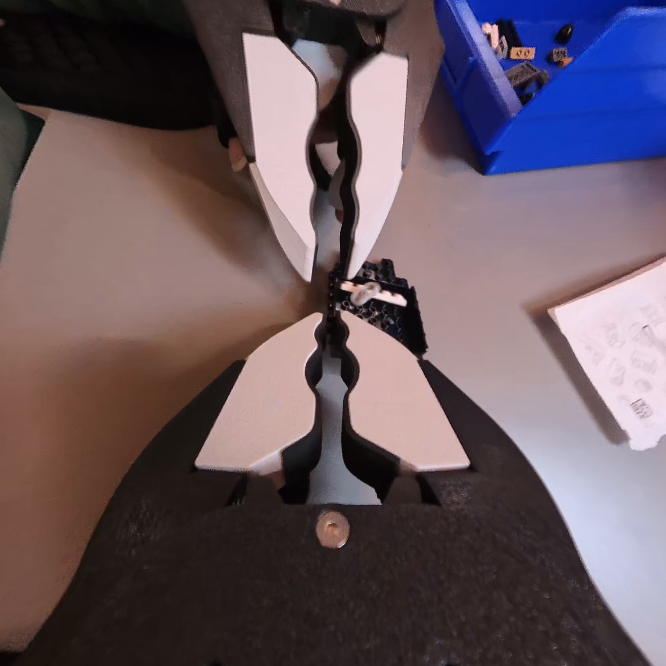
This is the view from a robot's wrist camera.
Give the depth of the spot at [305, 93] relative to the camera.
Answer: 0.111m.
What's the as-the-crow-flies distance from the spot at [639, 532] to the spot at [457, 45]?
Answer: 0.336m.
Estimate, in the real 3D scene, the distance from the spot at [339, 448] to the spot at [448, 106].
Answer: 0.296m.
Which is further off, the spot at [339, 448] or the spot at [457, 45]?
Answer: The spot at [457, 45].
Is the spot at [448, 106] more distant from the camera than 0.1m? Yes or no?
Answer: Yes.
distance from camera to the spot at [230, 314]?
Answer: 0.172m.
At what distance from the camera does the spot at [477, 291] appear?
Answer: 0.195m.
